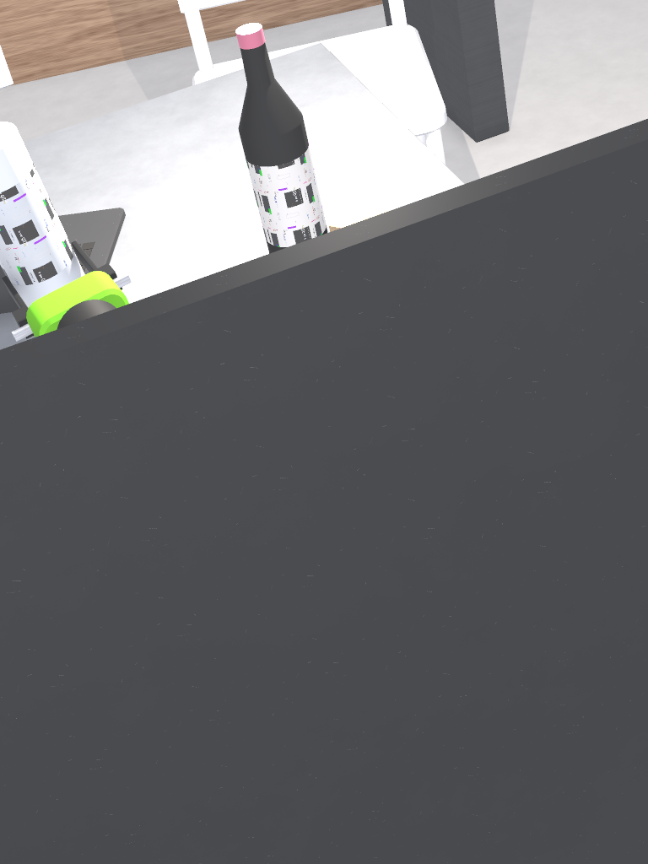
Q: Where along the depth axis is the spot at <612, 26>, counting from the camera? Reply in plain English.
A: The camera is separated from the spot at <612, 26> by 11.7 ft.
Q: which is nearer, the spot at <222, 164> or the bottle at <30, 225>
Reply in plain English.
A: Comparing how far the spot at <222, 164> and the bottle at <30, 225> are from the camera, the nearer is the bottle at <30, 225>.
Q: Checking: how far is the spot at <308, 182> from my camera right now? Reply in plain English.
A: From the lens, the spot at <308, 182> is about 5.4 ft away.
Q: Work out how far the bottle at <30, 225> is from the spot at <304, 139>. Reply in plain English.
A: Between the bottle at <30, 225> and the spot at <304, 139>, the distance is 1.2 ft.
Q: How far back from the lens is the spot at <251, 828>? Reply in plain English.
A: The depth of the spot at <251, 828> is 3.1 ft.
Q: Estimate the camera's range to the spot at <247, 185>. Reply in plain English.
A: The spot at <247, 185> sits 6.3 ft from the camera.
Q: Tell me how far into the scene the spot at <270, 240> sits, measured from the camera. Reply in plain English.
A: Seen from the camera, the spot at <270, 240> lies at a depth of 5.6 ft.
